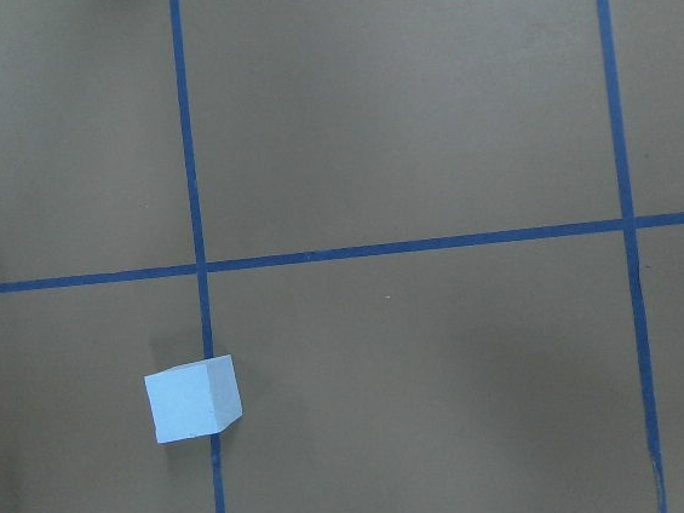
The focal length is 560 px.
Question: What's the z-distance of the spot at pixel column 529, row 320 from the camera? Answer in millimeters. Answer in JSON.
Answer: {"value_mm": 437}

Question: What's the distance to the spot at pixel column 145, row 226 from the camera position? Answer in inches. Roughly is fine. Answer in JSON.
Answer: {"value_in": 18}

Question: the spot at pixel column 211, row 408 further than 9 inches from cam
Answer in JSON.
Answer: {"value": true}

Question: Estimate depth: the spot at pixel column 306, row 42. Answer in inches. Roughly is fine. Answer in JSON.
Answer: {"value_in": 18}

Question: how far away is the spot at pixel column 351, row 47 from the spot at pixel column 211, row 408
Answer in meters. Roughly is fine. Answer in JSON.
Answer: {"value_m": 0.31}

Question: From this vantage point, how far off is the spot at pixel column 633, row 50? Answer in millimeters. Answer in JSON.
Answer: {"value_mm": 445}

